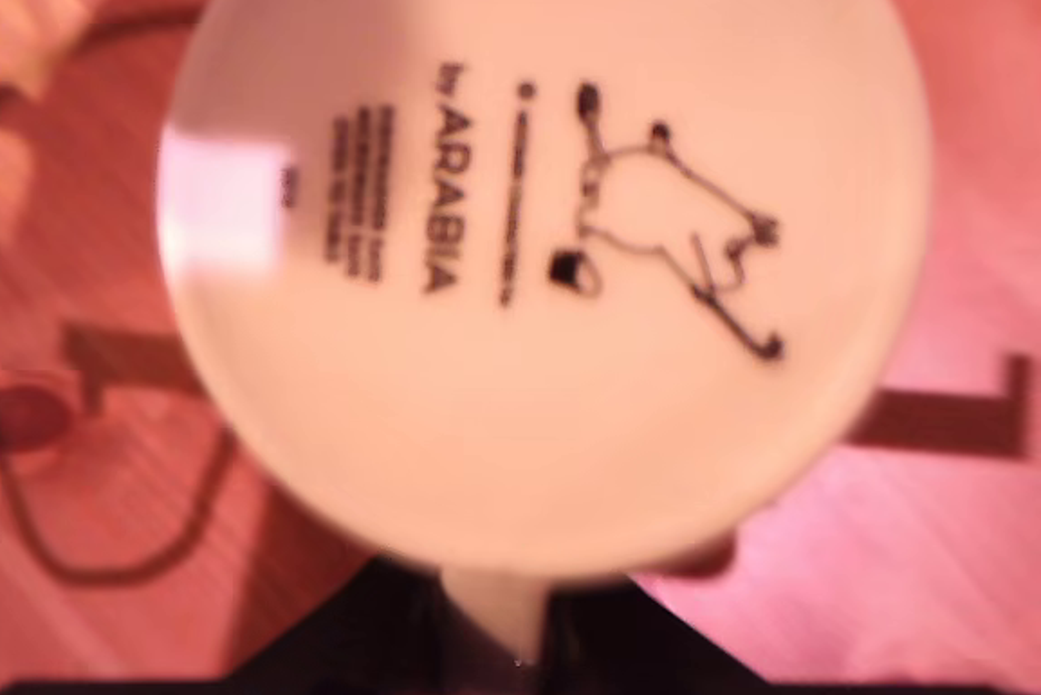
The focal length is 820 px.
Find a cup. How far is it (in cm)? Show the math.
Position in the image: (545, 197)
Opposite edges: (168, 284), (913, 284)
Size in the image = 913 - 168 = 745 px
Real size: about 6.8 cm
Distance from the camera = focal length * real size / size in the image = 820 * 6.8 / 745 = 7.5 cm
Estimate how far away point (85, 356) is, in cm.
17.7
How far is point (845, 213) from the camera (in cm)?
7.2
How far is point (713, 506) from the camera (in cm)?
7.3
